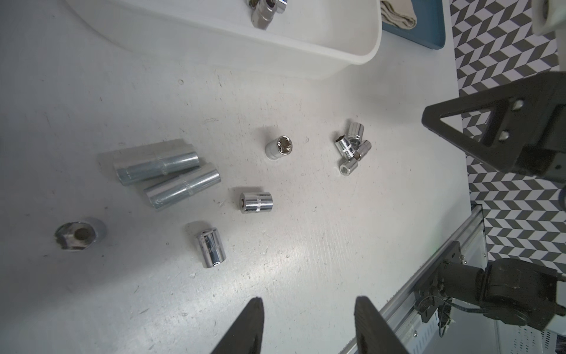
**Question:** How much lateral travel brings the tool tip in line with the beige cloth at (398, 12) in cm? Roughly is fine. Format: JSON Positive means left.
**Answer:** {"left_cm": -15}

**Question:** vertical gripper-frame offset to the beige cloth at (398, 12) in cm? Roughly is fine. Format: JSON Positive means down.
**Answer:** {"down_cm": -17}

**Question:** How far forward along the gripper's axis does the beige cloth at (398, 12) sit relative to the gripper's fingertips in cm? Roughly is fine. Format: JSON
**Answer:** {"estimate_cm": 31}

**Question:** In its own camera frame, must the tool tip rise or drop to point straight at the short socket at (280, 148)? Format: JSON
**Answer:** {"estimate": "up"}

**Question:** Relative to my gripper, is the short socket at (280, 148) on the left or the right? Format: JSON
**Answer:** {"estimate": "left"}

